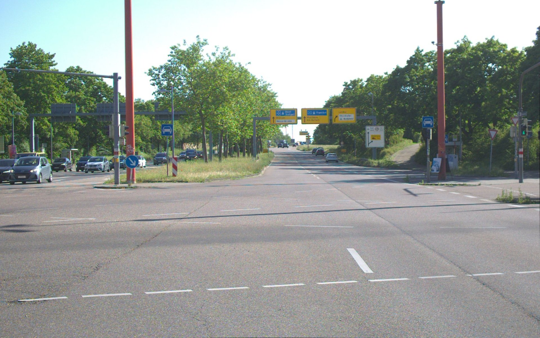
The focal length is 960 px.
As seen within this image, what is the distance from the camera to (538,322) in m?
9.12

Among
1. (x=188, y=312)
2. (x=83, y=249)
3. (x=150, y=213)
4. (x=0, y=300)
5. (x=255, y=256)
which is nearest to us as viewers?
(x=188, y=312)

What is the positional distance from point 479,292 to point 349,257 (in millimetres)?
3615

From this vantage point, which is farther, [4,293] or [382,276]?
[382,276]

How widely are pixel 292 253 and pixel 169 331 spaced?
656 cm

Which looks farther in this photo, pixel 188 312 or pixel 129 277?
pixel 129 277

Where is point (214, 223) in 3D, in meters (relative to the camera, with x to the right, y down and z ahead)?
(-1.16, 1.24, 20.57)

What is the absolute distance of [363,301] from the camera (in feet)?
33.9

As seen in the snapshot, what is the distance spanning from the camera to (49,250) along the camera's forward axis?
50.0 ft

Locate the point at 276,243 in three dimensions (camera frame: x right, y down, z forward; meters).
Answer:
(0.14, 1.32, 16.38)

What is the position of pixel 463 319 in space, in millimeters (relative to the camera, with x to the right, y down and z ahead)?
(1862, 1457, 9202)

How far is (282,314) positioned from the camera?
375 inches

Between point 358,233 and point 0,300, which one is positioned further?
point 358,233

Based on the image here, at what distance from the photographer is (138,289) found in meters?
11.2

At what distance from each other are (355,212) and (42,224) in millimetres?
8422

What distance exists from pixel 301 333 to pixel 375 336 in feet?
2.12

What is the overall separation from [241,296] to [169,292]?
2.70 feet

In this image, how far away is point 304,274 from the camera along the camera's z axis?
486 inches

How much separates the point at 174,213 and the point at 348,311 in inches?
598

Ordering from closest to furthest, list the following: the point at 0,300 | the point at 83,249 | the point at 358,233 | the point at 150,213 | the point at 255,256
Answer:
the point at 0,300 < the point at 255,256 < the point at 83,249 < the point at 358,233 < the point at 150,213

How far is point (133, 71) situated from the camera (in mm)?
48160

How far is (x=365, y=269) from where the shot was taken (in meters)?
12.9

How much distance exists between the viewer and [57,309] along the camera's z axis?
31.6ft
